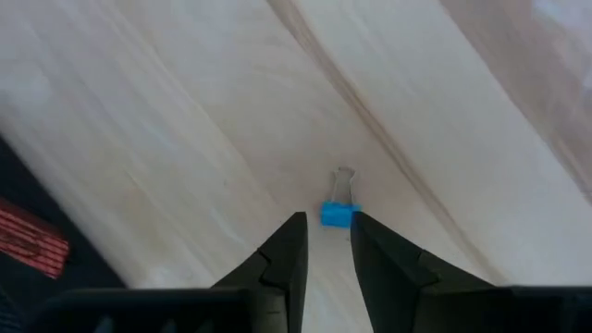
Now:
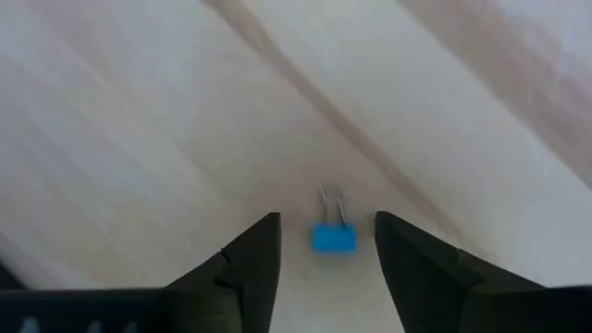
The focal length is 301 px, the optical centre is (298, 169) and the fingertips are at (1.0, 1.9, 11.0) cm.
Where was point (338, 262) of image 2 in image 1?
[341, 236]
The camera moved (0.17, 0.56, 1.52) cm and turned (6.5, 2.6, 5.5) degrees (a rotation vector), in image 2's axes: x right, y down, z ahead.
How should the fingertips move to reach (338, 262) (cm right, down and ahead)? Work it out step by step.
Same point in image 1: (341, 236)
Lens distortion: small
Corrected for the turn = (341, 236) rotated by (-6.5, -2.6, -5.5) degrees = (336, 268)
Shift in y = 268 - 262 = 6 px, too small to triangulate
Estimated depth: about 11.4 cm
Right of the camera = (x - centre x) * depth / focal length = (338 - 298) * 11.4 / 301 = 1.5 cm
Down from the camera = (y - centre y) * depth / focal length = (262 - 169) * 11.4 / 301 = 3.5 cm
From the fingertips = (right, down, depth) - fingertips = (1.5, 3.5, 11.4) - (1.0, 1.9, 11.0) = (0.5, 1.6, 0.4) cm
Between the fingers? maybe
